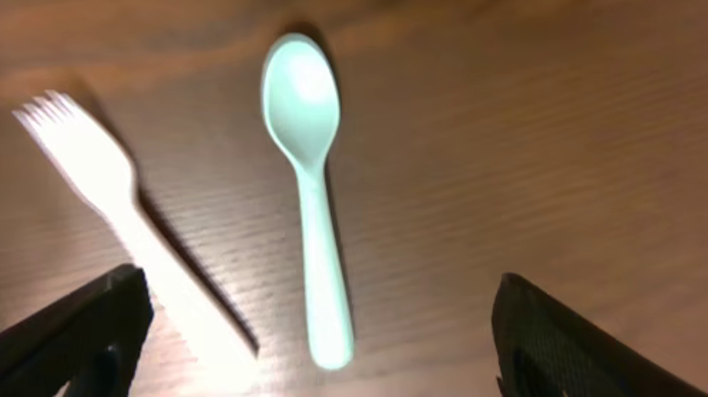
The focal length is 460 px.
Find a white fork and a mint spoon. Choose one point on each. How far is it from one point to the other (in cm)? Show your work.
White fork: at (107, 192), depth ≈ 20.5 cm
Mint spoon: at (308, 170), depth ≈ 20.9 cm
Offset across the image ≈ 9.0 cm
Depth offset = 20.9 - 20.5 = 0.4 cm
Straight-line distance = √(offset across the image² + depth offset²) = √(9.0² + 0.4²) = 9.0 cm
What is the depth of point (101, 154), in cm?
20.3
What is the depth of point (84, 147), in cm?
20.3
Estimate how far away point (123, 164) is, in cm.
20.5
